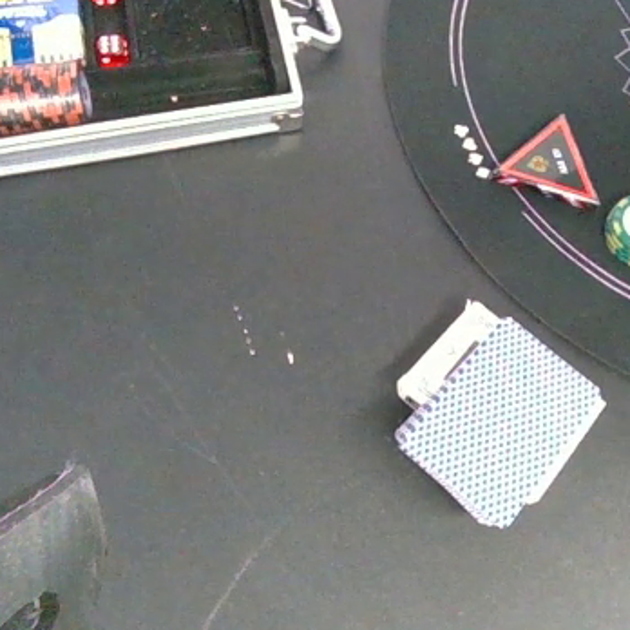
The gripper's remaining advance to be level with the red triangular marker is 357 millimetres.
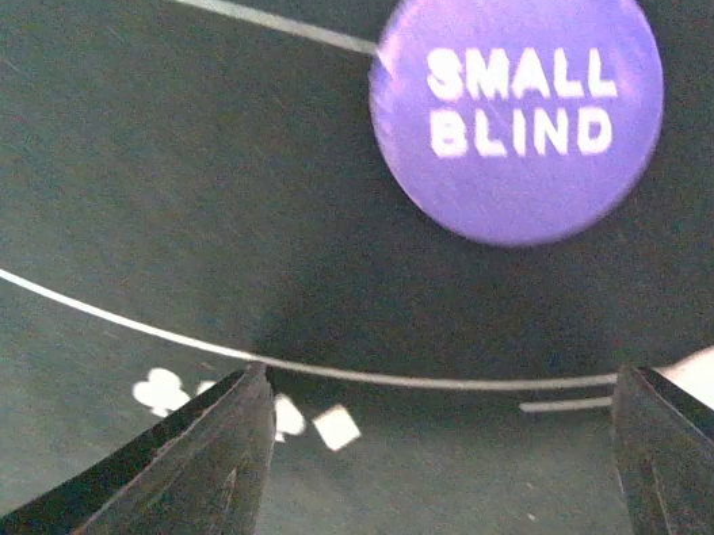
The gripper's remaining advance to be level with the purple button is 12 millimetres.
